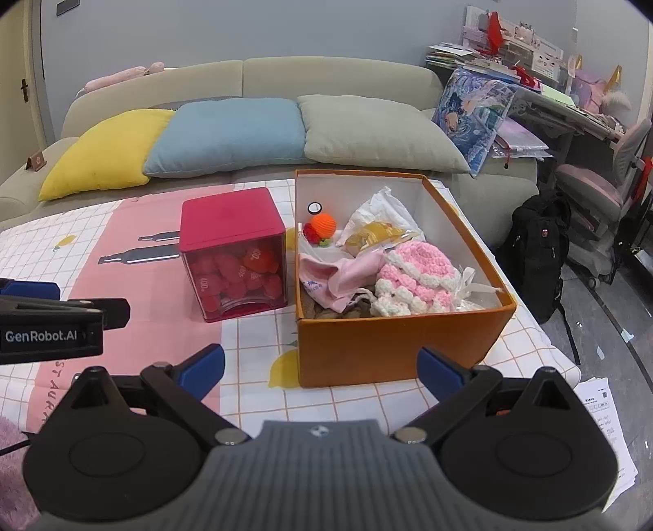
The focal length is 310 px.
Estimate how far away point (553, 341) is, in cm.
83.9
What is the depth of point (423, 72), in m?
1.218
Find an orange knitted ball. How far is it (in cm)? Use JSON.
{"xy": [323, 225], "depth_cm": 47.9}
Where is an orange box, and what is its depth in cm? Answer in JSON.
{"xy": [391, 347], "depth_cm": 27.2}
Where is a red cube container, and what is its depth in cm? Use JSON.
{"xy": [232, 253], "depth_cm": 33.0}
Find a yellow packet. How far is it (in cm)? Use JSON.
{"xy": [377, 237], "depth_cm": 37.6}
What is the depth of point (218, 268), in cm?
33.5
